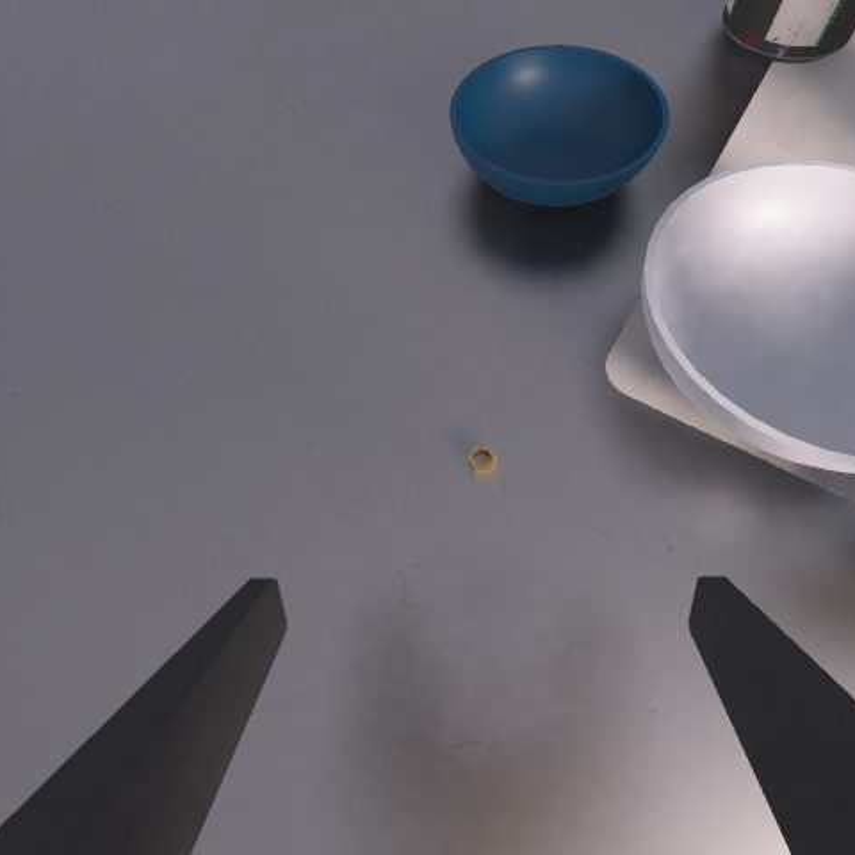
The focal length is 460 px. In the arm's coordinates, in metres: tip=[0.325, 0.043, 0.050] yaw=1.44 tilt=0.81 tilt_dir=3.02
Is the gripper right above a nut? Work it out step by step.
Nut: pixel (481, 451)
Where the gripper would land if lowered straight down: (487, 608)
Gap right in the image ≈ -0.001 m
Gap up in the image ≈ 0.056 m
Image right, in the arm's axes = (cos(yaw), sin(yaw)) = (cos(1.44), sin(1.44)) = (0.130, 0.991)
Image up, in the arm's axes = (-sin(yaw), cos(yaw)) = (-0.991, 0.130)
Move = gap right × image right + gap up × image up = -0.001 × (0.130, 0.991) + 0.056 × (-0.991, 0.130) = (-0.056, 0.006) m
New position = tip + move = (0.325, 0.043) + (-0.056, 0.006) = (0.269, 0.049) m
Length of the move = √((-0.056)² + 0.006²) = 0.056 m
Lined up (within 0.02 m)? 0.056 ≥ 0.02, so no
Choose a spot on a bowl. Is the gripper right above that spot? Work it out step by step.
Bowl: pixel (845, 319)
Where the gripper would land if lowered straight down: (487, 608)
Gap right in the image ≈ 0.150 m
Gap up in the image ≈ 0.111 m
Image right, in the arm's axes = (cos(yaw), sin(yaw)) = (cos(1.44), sin(1.44)) = (0.130, 0.991)
Image up, in the arm's axes = (-sin(yaw), cos(yaw)) = (-0.991, 0.130)
Move = gap right × image right + gap up × image up = 0.150 × (0.130, 0.991) + 0.111 × (-0.991, 0.130) = (-0.091, 0.163) m
New position = tip + move = (0.325, 0.043) + (-0.091, 0.163) = (0.234, 0.206) m
Length of the move = √((-0.091)² + 0.163²) = 0.187 m
Lined up (within 0.02 m)? 0.187 ≥ 0.02, so no
